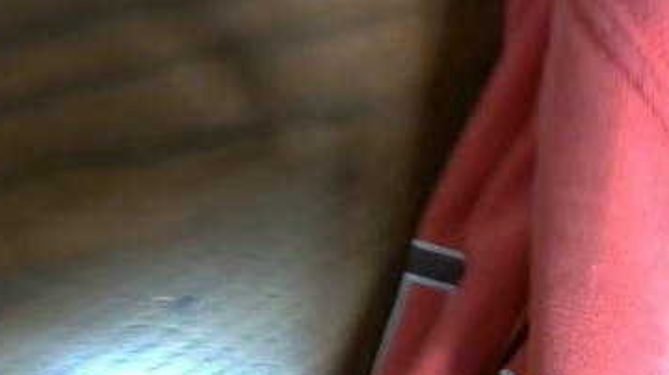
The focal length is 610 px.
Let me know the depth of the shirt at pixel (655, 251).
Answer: approximately 125 millimeters
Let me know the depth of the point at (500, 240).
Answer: approximately 142 millimeters
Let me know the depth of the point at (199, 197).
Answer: approximately 131 millimeters
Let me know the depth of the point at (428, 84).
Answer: approximately 156 millimeters
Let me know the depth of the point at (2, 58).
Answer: approximately 113 millimeters
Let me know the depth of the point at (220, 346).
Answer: approximately 136 millimeters
